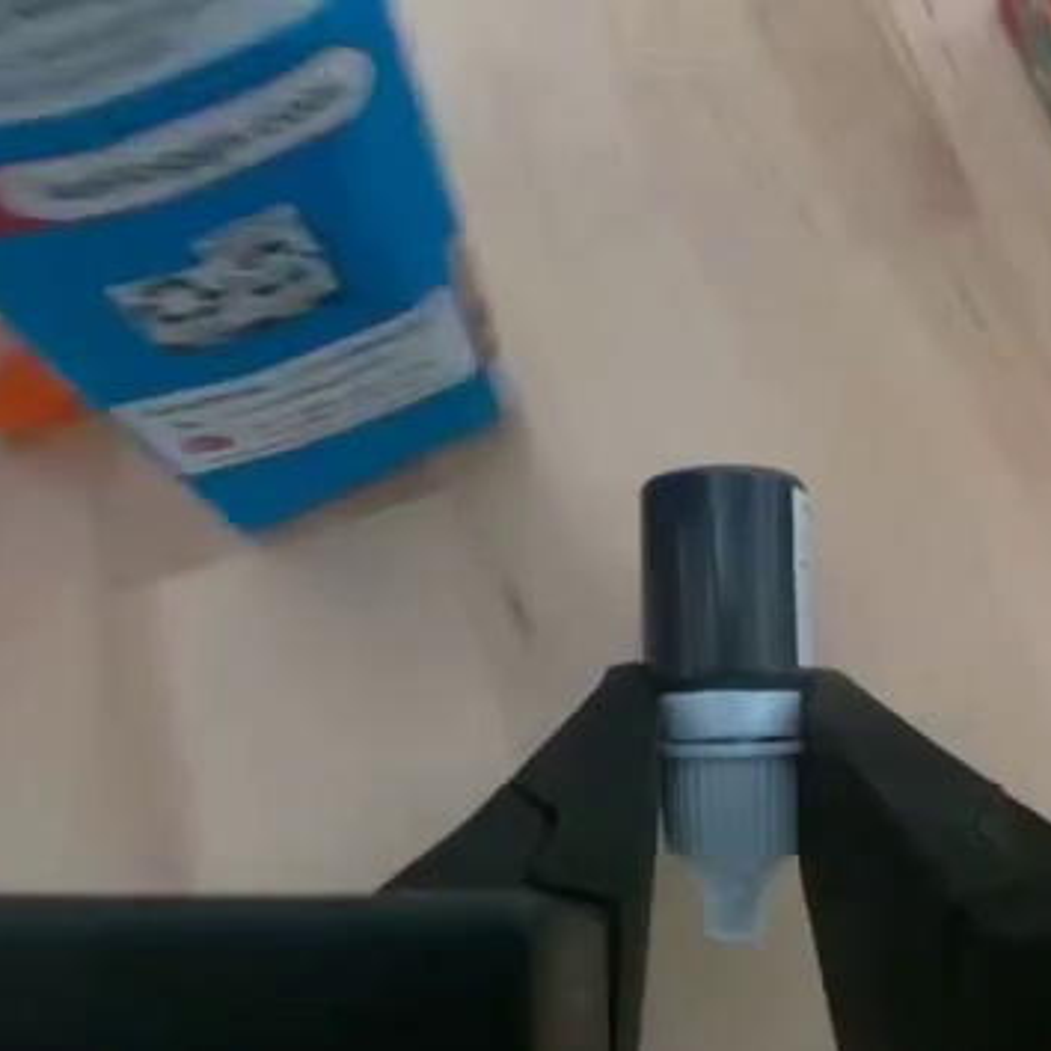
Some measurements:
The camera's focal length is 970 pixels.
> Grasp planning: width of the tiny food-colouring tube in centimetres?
1.3 cm
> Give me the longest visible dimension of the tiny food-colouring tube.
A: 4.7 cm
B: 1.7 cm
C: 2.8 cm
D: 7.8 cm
A
